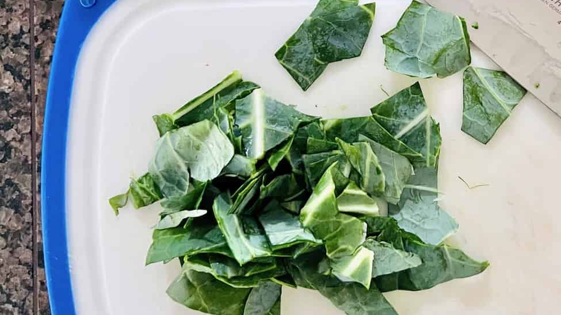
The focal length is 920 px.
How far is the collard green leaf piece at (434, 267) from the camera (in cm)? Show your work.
Opposite edges: (381, 288), (487, 263)
Actual span ≈ 4.4 cm
Span in pixels = √((487 - 381)² + (288 - 263)²) = 109 px
Distance = focal length × actual span / span in pixels = 920 × 4.4 / 109 = 37.1 cm
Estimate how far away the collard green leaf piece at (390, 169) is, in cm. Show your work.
Opposite edges: (367, 138), (396, 204)
Actual span ≈ 2.9 cm
Span in pixels = √((396 - 367)² + (204 - 138)²) = 72 px
Distance = focal length × actual span / span in pixels = 920 × 2.9 / 72 = 37.1 cm
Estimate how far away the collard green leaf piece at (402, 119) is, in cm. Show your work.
Opposite edges: (394, 94), (433, 166)
Actual span ≈ 3.4 cm
Span in pixels = √((433 - 394)² + (166 - 94)²) = 82 px
Distance = focal length × actual span / span in pixels = 920 × 3.4 / 82 = 38.1 cm
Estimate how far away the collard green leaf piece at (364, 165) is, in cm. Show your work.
Opposite edges: (354, 143), (381, 197)
Actual span ≈ 2.4 cm
Span in pixels = √((381 - 354)² + (197 - 143)²) = 60 px
Distance = focal length × actual span / span in pixels = 920 × 2.4 / 60 = 36.8 cm
